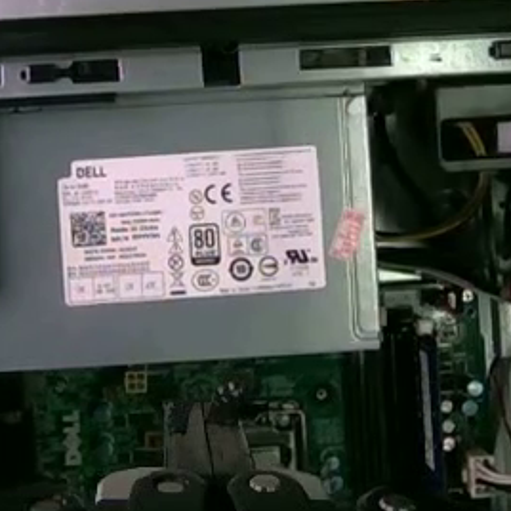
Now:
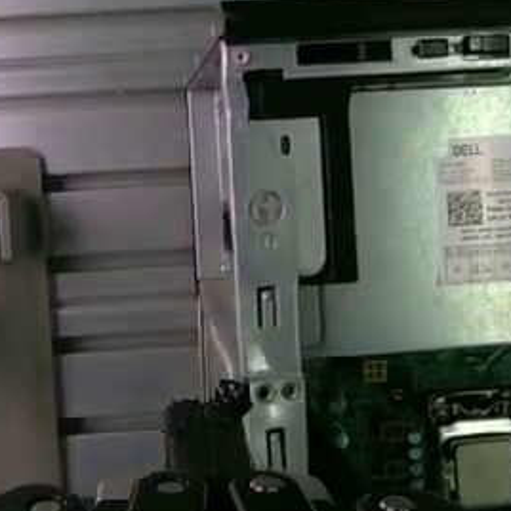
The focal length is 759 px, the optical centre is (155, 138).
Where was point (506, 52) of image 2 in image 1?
[115, 77]
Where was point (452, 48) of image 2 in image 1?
[61, 73]
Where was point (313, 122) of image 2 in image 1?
out of view
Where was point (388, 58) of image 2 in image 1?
out of view
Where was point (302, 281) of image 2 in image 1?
out of view
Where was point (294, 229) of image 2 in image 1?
out of view
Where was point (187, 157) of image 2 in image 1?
out of view
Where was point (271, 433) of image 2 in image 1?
out of view
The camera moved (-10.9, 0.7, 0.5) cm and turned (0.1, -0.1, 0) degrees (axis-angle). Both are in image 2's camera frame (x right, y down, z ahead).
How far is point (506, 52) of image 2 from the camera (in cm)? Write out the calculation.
In image 1: (115, 77)
Lens distortion: small
With the camera's turn undone = (115, 77) rotated by (-0.1, 0.1, 0) degrees = (116, 78)
Parallax in x = 116 - 506 = -390 px
Pixels from centre = 116 - 155 = -39 px
Depth = (focal length * move right - pixels from centre * move ahead) / parallax = (759 * (-10.9) - (-39) * 0.5) / (-390) = (-8273.1 - (-19.5)) / (-390) = -8253.6 / (-390) = 21.2 cm
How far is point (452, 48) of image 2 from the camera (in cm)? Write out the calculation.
In image 1: (61, 73)
Lens distortion: small
With the camera's turn undone = (61, 73) rotated by (-0.1, 0.1, 0) degrees = (62, 74)
Parallax in x = 62 - 452 = -390 px
Pixels from centre = 62 - 155 = -93 px
Depth = (focal length * move right - pixels from centre * move ahead) / parallax = (759 * (-10.9) - (-93) * 0.5) / (-390) = (-8273.1 - (-46.5)) / (-390) = -8226.6 / (-390) = 21.1 cm
